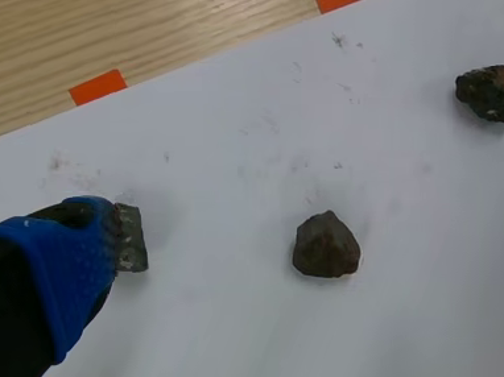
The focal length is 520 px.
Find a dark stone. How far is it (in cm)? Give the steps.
Pixel: (326, 252)
Opposite edges: (327, 211), (327, 277)
Span in the image = 277 - 211 = 66 px
Actual span: about 2.5 cm
Distance from the camera = focal length * actual span / span in the image = 520 * 2.5 / 66 = 19.7 cm
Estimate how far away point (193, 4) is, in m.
0.199
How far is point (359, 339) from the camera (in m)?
0.214
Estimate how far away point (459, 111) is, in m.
0.216
